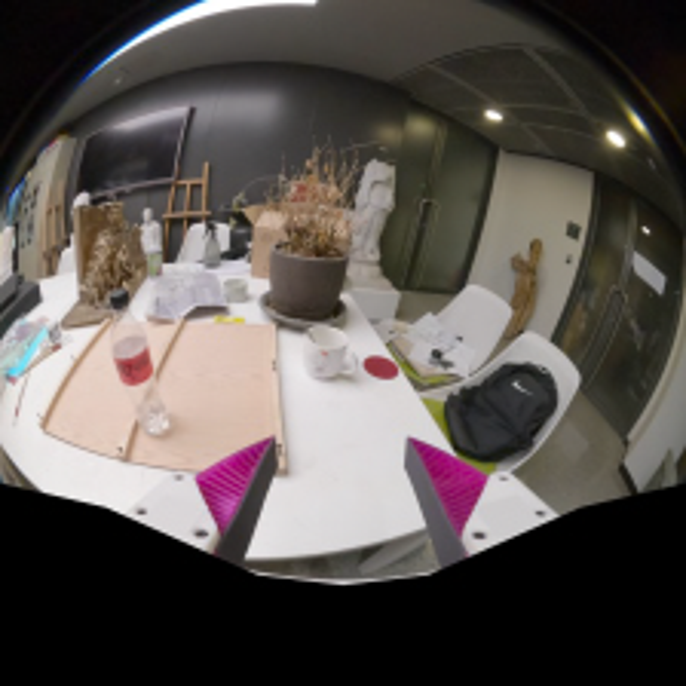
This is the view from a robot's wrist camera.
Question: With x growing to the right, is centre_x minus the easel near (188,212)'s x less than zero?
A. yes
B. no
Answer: B

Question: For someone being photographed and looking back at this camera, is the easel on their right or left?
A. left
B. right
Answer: B

